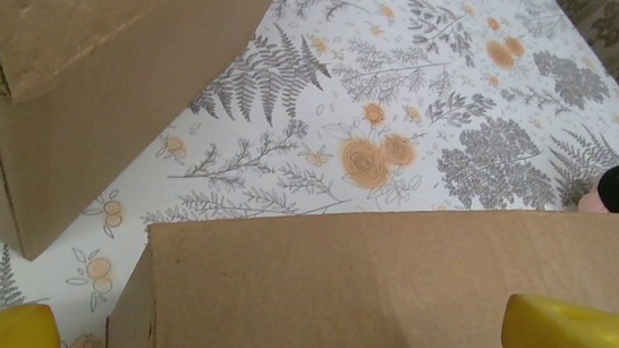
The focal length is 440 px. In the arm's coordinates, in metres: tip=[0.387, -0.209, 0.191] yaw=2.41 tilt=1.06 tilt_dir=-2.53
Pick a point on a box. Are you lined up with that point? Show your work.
Box: at (323, 323)
Where the gripper would land if lowered straight down: (261, 330)
Error right in the picture ≈ 0.016 m
Error up in the picture ≈ 0.003 m
Picture right, in the arm's axes = (cos(yaw), sin(yaw)) = (cos(2.41), sin(2.41)) = (-0.744, 0.668)
Picture up, in the arm's axes = (-sin(yaw), cos(yaw)) = (-0.668, -0.744)
Move = error right · picture right + error up · picture up = 0.016 · (-0.744, 0.668) + 0.003 · (-0.668, -0.744) = (-0.014, 0.008) m
New position = tip + move = (0.387, -0.209) + (-0.014, 0.008) = (0.373, -0.201) m
Distance to move = √((-0.014)² + 0.008²) = 0.016 m
Lined up (within 0.02 m)? 0.016 < 0.02, so yes
